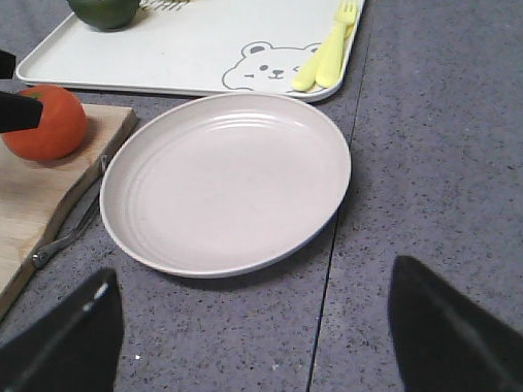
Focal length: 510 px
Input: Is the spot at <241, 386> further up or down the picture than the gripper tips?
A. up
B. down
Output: B.
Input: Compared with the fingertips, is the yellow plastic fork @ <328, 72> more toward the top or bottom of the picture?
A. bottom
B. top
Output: B.
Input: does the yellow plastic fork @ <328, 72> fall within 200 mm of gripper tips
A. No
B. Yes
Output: A.
